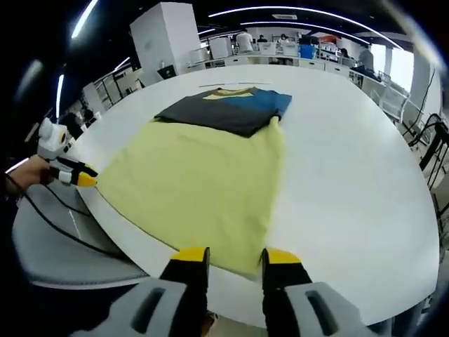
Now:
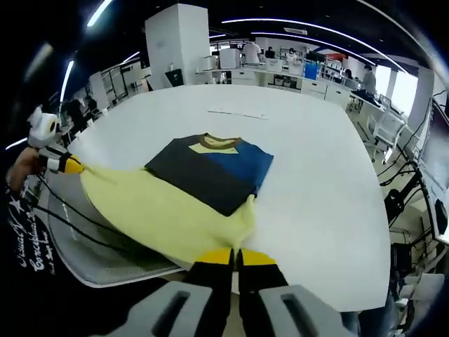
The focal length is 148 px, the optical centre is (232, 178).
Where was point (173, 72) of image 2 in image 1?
[165, 69]
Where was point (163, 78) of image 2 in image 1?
[155, 75]
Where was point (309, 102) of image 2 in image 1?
[311, 72]
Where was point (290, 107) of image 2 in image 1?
[290, 74]
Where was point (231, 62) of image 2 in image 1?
[223, 51]
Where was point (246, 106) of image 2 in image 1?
[242, 77]
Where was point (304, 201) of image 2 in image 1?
[339, 158]
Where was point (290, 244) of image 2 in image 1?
[337, 224]
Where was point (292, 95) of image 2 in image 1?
[293, 68]
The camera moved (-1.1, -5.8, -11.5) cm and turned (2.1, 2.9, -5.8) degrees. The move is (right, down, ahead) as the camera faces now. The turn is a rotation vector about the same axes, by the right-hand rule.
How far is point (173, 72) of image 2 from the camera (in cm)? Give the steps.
In image 1: (165, 69)
Lens distortion: too large to triangulate
Depth ≈ 208.1 cm
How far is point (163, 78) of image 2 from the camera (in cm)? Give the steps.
In image 1: (155, 75)
Lens distortion: too large to triangulate
Depth ≈ 240.9 cm
